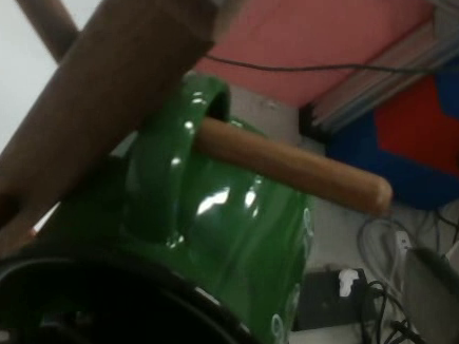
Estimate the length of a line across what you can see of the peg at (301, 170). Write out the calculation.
Actual size: about 4.6 cm
Endpoints: (199, 133), (390, 202)
Size in pixels = sqrt((390 - 199)^2 + (202 - 133)^2) = 203 px
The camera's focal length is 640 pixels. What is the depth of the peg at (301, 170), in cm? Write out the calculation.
Depth = focal length * actual size / size in pixels = 640 * 4.6 / 203 = 14.5 cm
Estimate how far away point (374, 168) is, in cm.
130.2
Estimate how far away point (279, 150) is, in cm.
14.6
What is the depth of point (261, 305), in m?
0.161
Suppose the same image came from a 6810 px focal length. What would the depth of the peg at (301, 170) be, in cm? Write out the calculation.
Depth = focal length * actual size / size in pixels = 6810 * 4.6 / 203 = 154.3 cm
